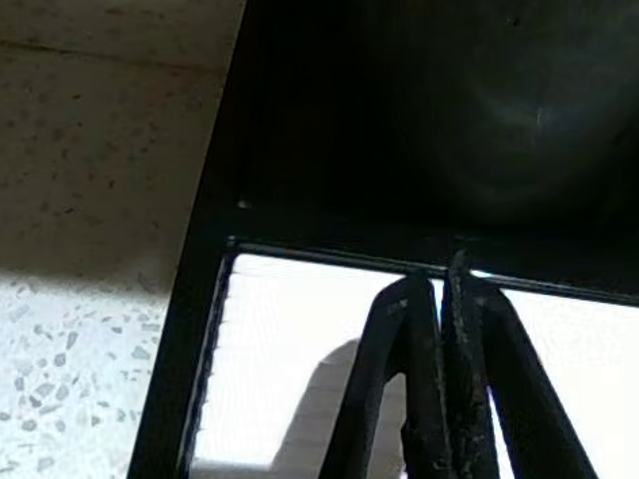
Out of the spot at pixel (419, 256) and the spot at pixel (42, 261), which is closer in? The spot at pixel (419, 256).
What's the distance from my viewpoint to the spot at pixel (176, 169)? Estimated at 255 mm.
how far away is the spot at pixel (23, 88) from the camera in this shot It's 268 mm away.
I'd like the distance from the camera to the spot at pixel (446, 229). 165 mm from the camera.
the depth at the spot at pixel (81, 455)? Roughly 205 mm.
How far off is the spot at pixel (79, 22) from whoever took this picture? Roughly 268 mm.
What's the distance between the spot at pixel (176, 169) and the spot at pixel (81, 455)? approx 87 mm
